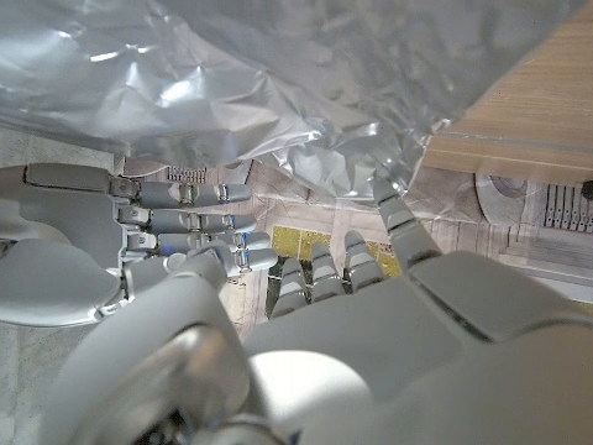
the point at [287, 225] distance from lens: 70 cm
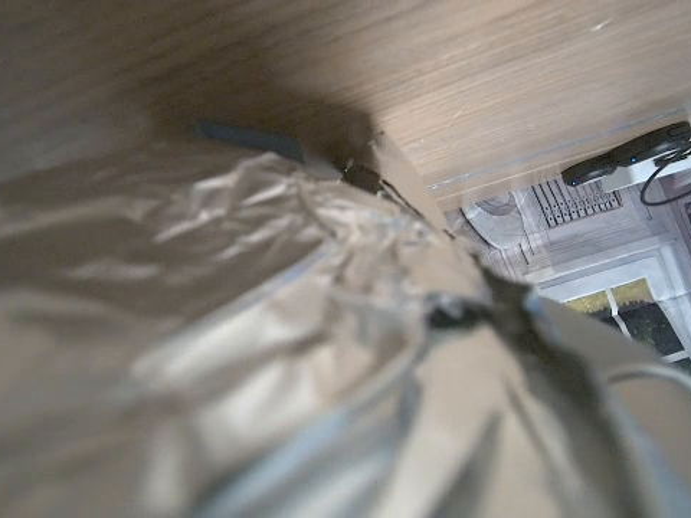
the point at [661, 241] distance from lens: 59 cm
